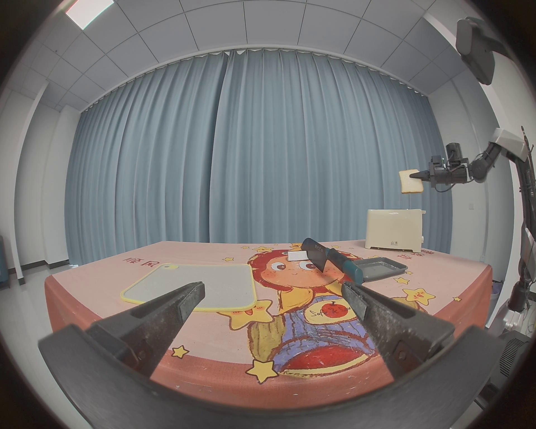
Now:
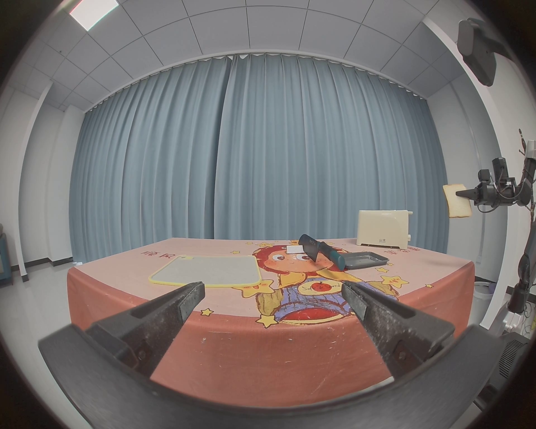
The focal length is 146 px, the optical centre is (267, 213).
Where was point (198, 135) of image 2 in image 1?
[193, 132]
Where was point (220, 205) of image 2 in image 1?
[215, 206]
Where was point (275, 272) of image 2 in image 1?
[275, 287]
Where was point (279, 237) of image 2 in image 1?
[278, 240]
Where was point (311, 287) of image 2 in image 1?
[321, 312]
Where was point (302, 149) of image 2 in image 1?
[302, 145]
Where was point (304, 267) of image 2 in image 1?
[310, 279]
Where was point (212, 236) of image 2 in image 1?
[207, 239]
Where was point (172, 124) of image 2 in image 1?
[167, 122]
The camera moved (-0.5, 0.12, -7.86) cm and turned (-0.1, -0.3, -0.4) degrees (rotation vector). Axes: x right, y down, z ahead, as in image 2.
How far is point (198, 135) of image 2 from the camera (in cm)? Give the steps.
Same point in image 1: (193, 132)
Lens distortion: too large to triangulate
Depth by eye ≈ 121.7 cm
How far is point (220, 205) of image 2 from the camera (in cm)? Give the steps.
Same point in image 1: (215, 206)
Lens distortion: small
Without the rotation = (215, 206) rotated by (0.1, 0.3, 0.4) degrees = (216, 205)
Shift in x = 216 − 220 = -4 px, too small to triangulate
Depth by eye ≈ 121.1 cm
